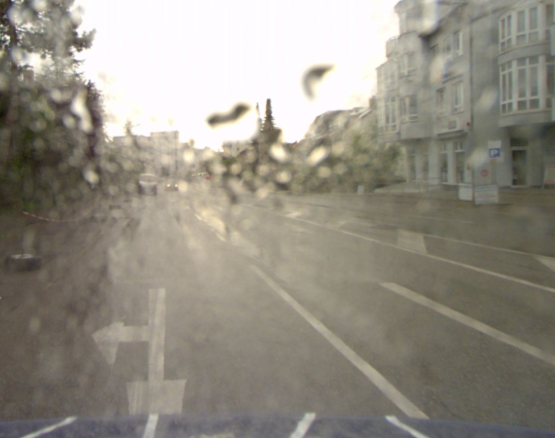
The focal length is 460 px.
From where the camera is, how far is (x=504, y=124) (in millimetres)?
25639

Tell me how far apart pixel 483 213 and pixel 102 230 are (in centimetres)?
1330

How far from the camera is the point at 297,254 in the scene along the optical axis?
32.7ft

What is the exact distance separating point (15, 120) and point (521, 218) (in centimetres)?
1883

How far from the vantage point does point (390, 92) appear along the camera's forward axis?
1366 inches

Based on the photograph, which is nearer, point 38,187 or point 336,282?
point 336,282

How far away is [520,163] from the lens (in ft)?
107

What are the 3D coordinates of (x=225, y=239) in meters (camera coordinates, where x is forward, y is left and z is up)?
(12.29, 1.46, -0.54)

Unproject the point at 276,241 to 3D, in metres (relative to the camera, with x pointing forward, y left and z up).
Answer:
(11.98, 0.16, -0.54)

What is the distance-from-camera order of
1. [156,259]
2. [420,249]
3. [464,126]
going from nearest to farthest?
[156,259], [420,249], [464,126]

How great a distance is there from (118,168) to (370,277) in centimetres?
3819

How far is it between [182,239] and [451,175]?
21630 mm

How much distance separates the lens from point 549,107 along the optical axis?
23897 mm

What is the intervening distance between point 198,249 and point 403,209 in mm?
13282

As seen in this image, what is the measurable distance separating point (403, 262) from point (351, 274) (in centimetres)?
148

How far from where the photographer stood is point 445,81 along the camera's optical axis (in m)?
30.0

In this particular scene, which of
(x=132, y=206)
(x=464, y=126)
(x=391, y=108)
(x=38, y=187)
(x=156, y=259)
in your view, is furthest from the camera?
(x=391, y=108)

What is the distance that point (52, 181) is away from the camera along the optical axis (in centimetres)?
2452

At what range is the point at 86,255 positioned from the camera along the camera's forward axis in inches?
379

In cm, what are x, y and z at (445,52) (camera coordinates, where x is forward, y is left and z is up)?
(2984, -924, 981)

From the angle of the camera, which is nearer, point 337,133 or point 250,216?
point 250,216

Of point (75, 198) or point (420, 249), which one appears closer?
point (420, 249)

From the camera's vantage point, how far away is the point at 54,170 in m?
23.8
